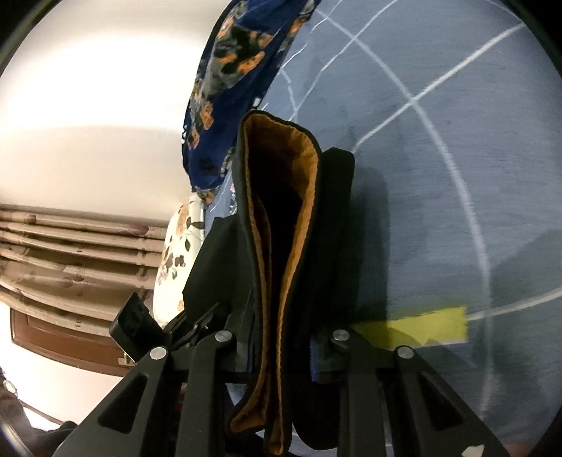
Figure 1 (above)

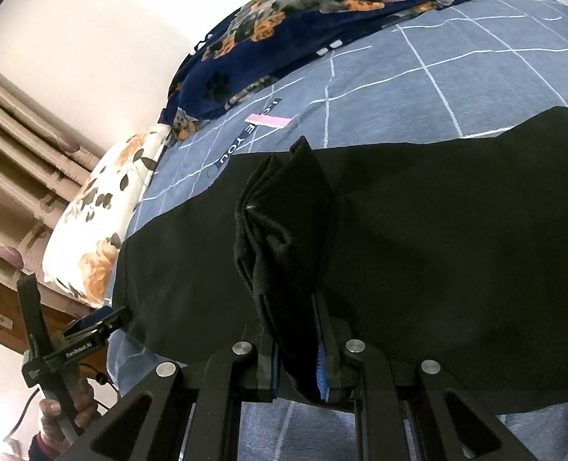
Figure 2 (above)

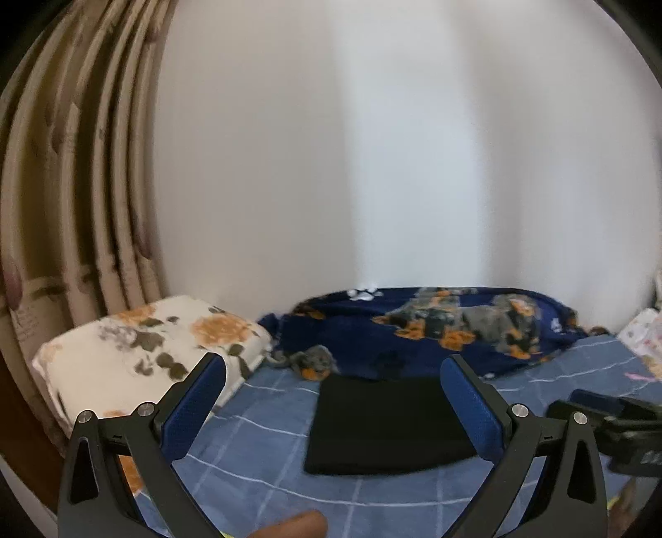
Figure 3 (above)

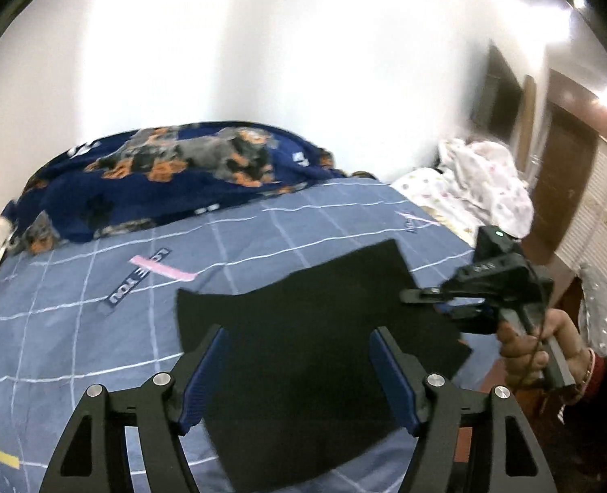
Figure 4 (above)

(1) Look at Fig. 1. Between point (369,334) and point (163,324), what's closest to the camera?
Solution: point (369,334)
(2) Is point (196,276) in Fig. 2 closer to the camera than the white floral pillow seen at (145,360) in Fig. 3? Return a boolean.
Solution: True
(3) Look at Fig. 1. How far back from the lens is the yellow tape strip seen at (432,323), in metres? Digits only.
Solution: 0.079
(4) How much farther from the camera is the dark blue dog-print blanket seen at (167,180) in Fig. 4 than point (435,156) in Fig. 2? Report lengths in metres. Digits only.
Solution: 0.277
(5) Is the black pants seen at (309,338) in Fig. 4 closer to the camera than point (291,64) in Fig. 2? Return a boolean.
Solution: True
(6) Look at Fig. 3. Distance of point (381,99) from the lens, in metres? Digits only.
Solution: 0.547
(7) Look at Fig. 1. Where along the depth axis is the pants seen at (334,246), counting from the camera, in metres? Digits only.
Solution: 0.097
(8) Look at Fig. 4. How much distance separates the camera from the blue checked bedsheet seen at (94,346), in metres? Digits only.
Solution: 0.213
